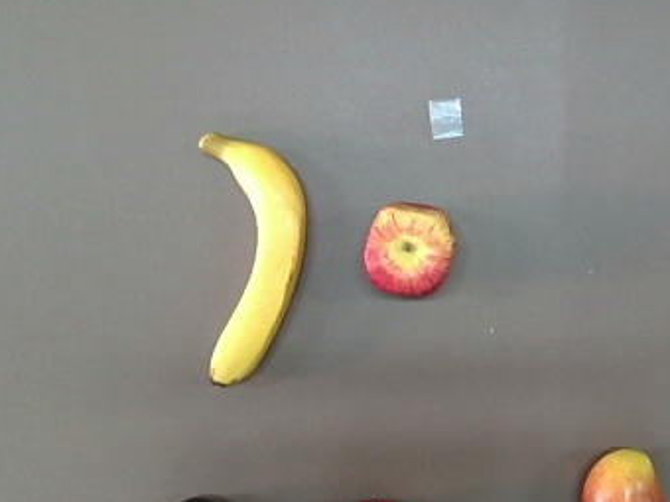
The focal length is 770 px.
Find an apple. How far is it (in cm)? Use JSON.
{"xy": [408, 247], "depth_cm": 53.5}
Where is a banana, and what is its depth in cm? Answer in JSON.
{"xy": [268, 184], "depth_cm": 56.2}
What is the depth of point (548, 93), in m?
0.588
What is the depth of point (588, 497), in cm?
57.5
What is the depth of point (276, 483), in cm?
60.6
